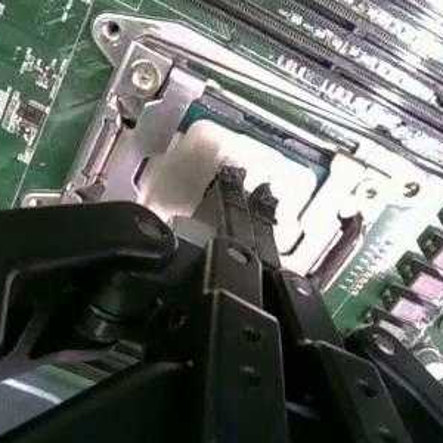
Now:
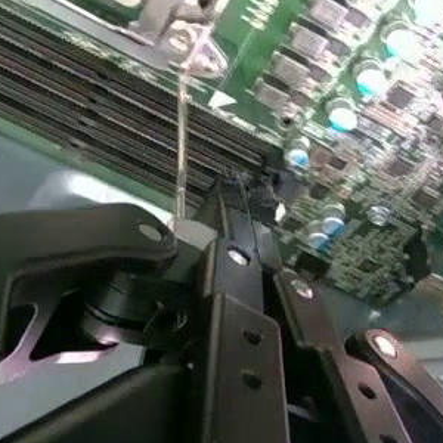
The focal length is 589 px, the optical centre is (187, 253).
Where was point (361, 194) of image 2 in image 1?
hidden
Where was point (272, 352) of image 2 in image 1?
on the gripper
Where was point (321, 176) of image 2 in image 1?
hidden
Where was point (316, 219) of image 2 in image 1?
out of view
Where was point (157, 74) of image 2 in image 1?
hidden
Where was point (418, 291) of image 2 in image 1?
out of view
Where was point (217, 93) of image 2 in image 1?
hidden
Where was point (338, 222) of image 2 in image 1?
out of view
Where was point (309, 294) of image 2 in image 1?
on the gripper
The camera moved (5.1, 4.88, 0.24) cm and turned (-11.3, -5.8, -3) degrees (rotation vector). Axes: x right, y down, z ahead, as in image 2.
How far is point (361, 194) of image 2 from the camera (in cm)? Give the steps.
In image 1: hidden, so can't triangulate
Depth by eye ≈ 21.5 cm
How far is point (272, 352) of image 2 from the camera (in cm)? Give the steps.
In image 1: it moves with the camera, so can't triangulate
Depth by eye ≈ 9.0 cm
